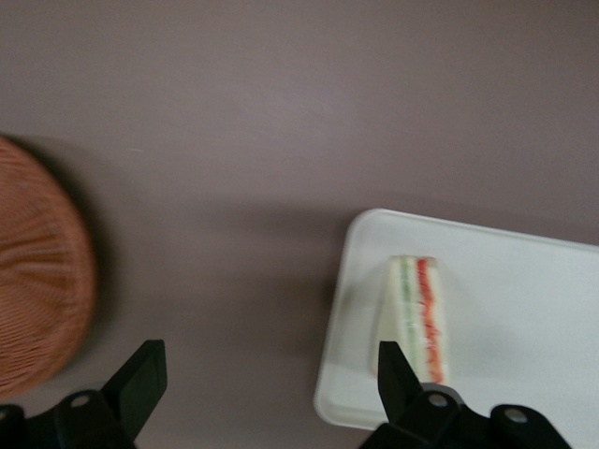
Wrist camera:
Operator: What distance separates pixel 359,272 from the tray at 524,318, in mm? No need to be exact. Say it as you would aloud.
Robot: One hundred ninety-eight millimetres.
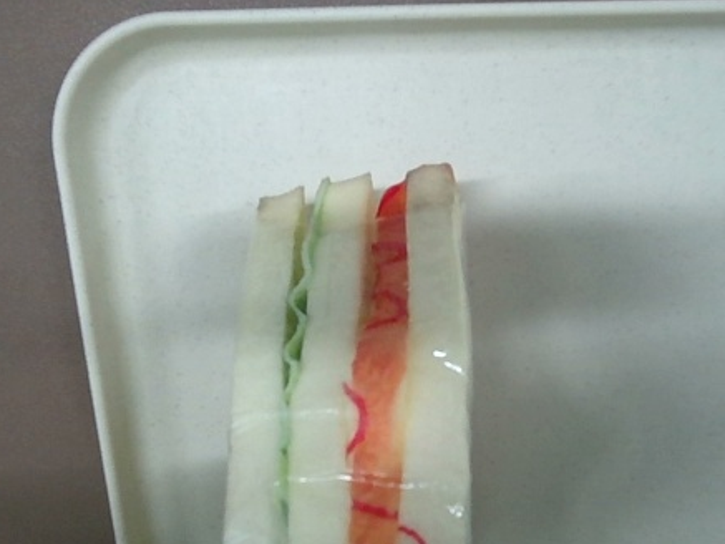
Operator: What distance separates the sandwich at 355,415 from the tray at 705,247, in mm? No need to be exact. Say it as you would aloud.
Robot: One hundred twenty-six millimetres.
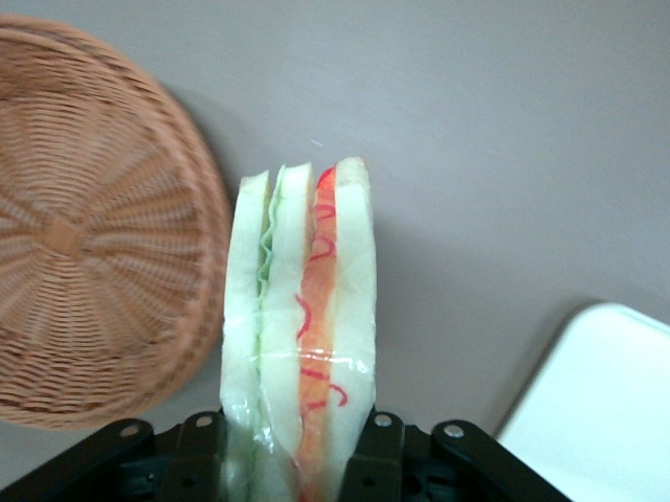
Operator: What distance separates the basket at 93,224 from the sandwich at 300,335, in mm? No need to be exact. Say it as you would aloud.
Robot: Two hundred seventy-nine millimetres.
